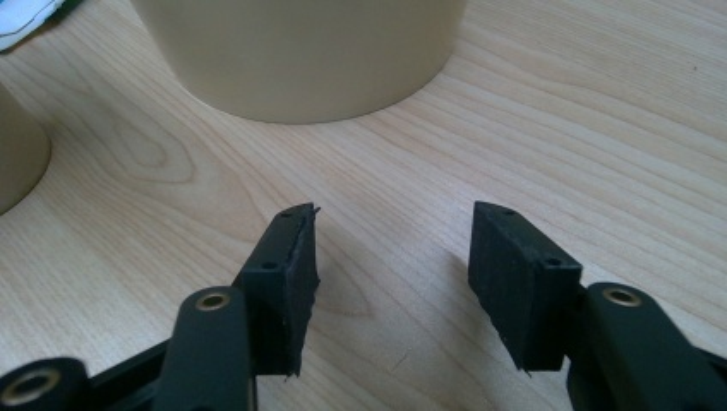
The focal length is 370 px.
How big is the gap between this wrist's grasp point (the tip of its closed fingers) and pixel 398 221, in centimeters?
0.7

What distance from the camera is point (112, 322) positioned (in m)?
0.102

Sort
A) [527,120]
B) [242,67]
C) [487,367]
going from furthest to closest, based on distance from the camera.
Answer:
[527,120] → [242,67] → [487,367]

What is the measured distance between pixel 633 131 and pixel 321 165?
0.385 feet

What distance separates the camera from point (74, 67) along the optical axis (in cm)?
15.9

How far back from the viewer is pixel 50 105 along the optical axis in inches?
5.78

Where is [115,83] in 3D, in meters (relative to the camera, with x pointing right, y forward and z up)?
(-0.103, 0.154, 0.051)

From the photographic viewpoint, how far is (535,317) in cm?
6.7

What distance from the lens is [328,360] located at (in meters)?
0.097

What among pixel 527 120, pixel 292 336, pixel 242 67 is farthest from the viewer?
pixel 527 120

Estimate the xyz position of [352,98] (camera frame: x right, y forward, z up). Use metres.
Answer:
(-0.004, 0.134, 0.038)

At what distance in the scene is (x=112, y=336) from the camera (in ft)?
0.329

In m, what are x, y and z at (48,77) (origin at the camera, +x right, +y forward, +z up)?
(-0.132, 0.155, 0.054)

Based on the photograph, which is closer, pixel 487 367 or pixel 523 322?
pixel 523 322

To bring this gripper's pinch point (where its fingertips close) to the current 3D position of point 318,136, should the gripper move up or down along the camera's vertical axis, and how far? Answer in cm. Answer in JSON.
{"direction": "up", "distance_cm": 3.2}

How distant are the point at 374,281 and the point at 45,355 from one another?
0.089m

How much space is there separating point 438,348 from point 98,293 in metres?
0.097

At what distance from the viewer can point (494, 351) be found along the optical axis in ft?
0.322

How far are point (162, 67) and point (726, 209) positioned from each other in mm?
217

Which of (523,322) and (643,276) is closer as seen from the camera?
(523,322)

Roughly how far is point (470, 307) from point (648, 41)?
15.6cm

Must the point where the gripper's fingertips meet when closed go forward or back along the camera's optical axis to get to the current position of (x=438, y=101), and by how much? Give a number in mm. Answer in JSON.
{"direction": "forward", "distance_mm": 35}

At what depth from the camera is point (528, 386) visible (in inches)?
3.70

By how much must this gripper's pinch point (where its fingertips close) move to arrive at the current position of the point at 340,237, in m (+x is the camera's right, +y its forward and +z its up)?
(-0.016, 0.004, -0.003)

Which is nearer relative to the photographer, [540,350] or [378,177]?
[540,350]

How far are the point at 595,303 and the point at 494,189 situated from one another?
69 mm

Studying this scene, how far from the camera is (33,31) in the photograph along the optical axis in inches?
6.77
